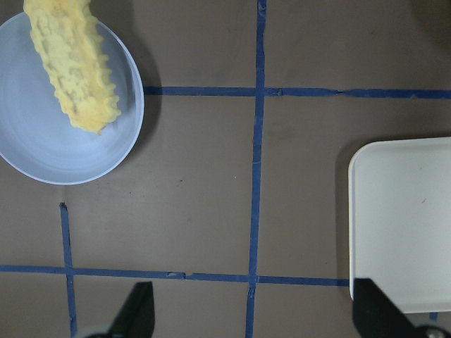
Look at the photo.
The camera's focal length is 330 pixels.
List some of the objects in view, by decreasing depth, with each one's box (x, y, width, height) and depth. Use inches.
1. white plastic tray: [349, 137, 102, 176]; 15.6 in
2. yellow wavy-edged food: [24, 0, 97, 134]; 12.7 in

